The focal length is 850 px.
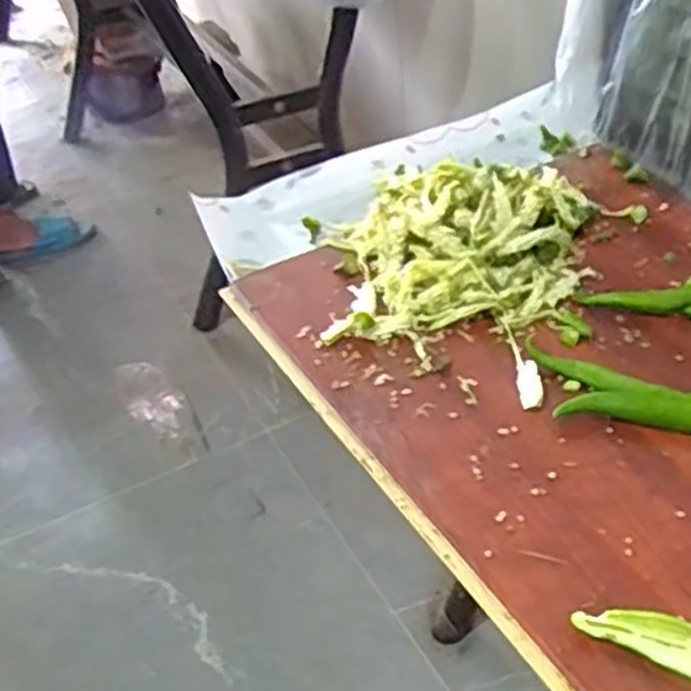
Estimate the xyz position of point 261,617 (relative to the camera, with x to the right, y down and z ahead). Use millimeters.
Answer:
(-129, 435, 1353)

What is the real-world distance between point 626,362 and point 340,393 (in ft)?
0.672

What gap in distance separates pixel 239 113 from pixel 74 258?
1.940 feet

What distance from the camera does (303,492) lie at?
1457 mm

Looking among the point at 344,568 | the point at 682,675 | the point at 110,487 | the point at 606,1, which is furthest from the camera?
the point at 110,487

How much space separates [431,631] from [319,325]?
0.741 meters

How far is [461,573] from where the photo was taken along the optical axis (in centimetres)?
48.0

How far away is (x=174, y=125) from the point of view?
236.2 cm

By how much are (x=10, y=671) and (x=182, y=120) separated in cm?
149.5

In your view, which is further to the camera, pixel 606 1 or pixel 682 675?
pixel 606 1

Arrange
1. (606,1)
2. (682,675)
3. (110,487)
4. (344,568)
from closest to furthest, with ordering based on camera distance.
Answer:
1. (682,675)
2. (606,1)
3. (344,568)
4. (110,487)

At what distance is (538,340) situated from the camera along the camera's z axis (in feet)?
2.003

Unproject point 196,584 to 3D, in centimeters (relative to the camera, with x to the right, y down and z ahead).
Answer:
(-23.5, 39.2, 140.8)

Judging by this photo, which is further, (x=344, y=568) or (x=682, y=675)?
(x=344, y=568)

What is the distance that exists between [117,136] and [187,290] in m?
0.633

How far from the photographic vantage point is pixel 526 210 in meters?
0.685

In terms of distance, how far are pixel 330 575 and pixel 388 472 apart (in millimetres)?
885

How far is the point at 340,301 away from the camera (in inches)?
26.36

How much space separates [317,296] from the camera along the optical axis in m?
0.683

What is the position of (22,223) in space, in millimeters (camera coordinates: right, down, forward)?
(-621, -228, 1883)

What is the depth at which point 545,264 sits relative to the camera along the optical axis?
0.663 m

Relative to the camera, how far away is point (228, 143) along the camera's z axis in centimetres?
166.8
